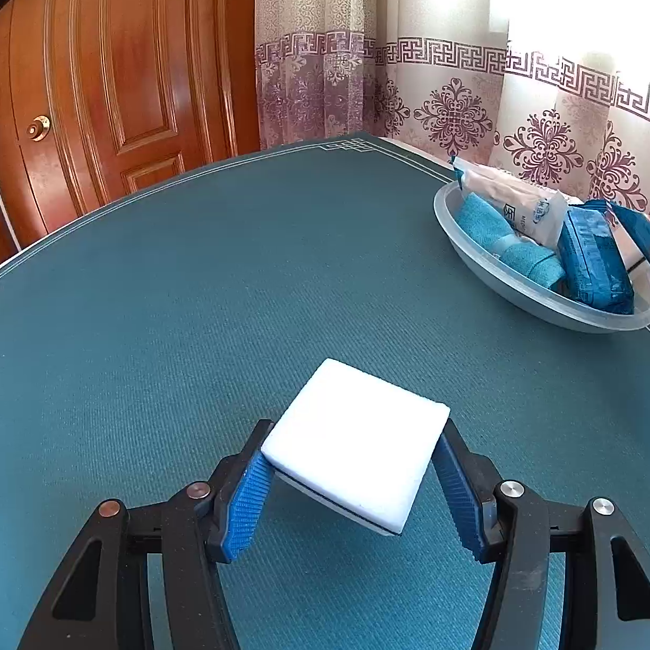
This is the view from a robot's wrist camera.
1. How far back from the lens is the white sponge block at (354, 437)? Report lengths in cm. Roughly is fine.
roughly 10 cm
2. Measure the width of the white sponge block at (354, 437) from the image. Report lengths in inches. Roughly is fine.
roughly 2 in
